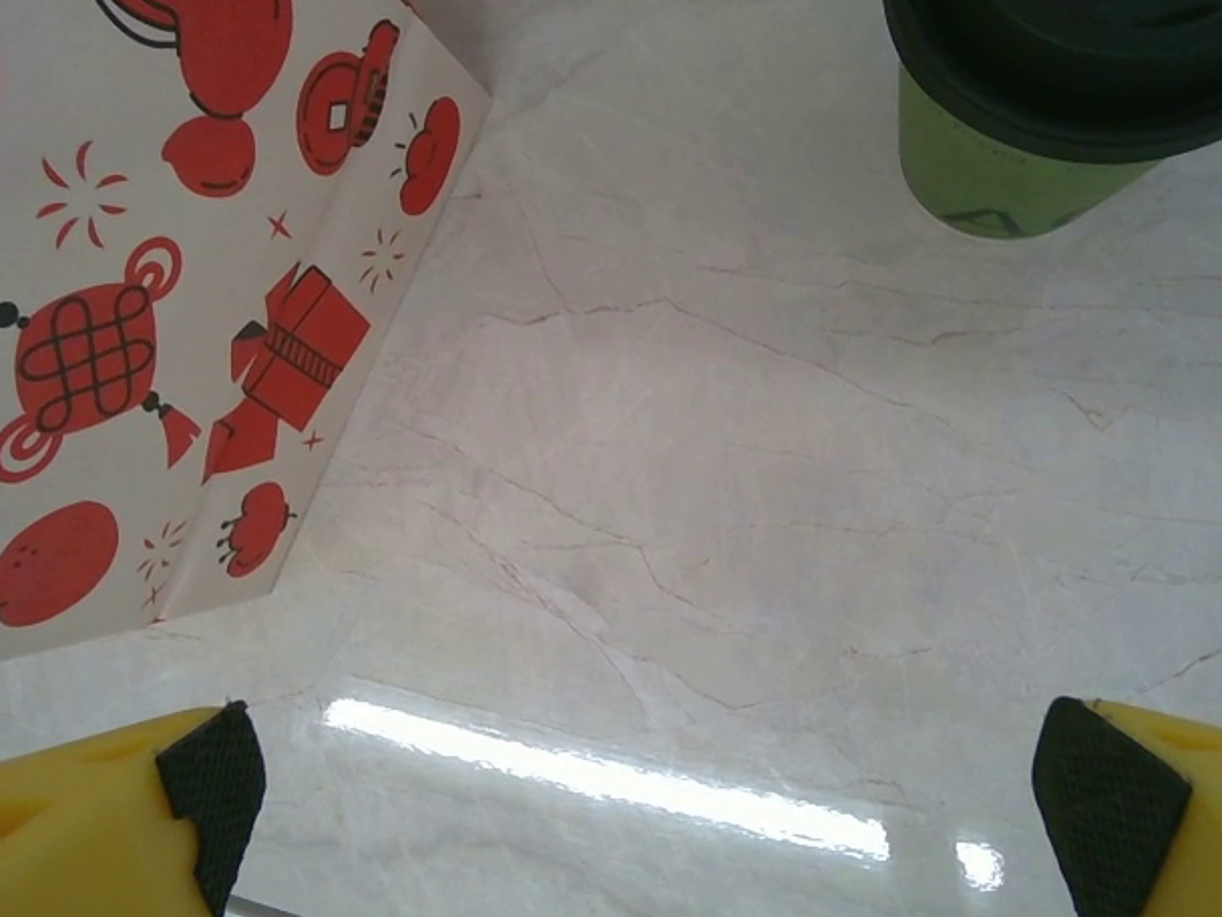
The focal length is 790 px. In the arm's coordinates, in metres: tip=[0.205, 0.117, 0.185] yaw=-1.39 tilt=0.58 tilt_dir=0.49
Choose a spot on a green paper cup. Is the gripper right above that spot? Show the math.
Green paper cup: pixel (1056, 77)
Spot straight below the gripper: (747, 596)
Gap right in the image ~ 0.067 m
Gap up in the image ~ 0.107 m
Image right, in the arm's axes = (cos(yaw), sin(yaw)) = (cos(-1.39), sin(-1.39)) = (0.180, -0.984)
Image up, in the arm's axes = (-sin(yaw), cos(yaw)) = (0.984, 0.180)
Move = gap right * image right + gap up * image up = 0.067 * (0.180, -0.984) + 0.107 * (0.984, 0.180) = (0.117, -0.047) m
New position = tip + move = (0.205, 0.117) + (0.117, -0.047) = (0.322, 0.070) m
Distance to move = sqrt(0.117**2 + (-0.047)**2) = 0.126 m
Lined up (within 0.02 m)? 0.126 >= 0.02, so no
